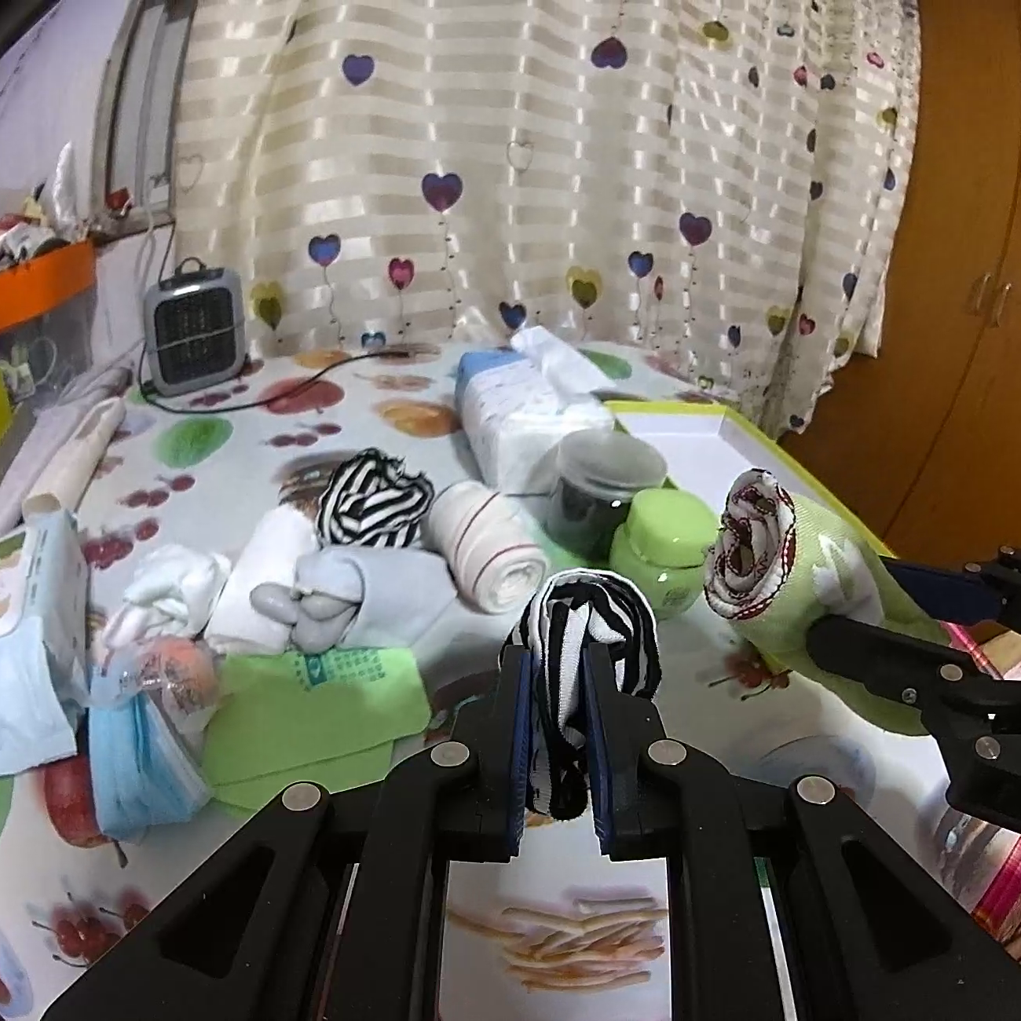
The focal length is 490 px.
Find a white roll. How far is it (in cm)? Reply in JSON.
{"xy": [475, 526], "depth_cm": 24.8}
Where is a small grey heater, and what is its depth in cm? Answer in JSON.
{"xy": [192, 313], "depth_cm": 36.5}
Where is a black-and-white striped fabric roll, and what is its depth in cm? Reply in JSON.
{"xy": [371, 501], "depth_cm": 27.0}
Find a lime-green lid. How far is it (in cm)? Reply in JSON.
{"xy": [671, 526], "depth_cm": 24.5}
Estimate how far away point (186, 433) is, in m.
0.351
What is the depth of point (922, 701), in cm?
9.3
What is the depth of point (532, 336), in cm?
39.5
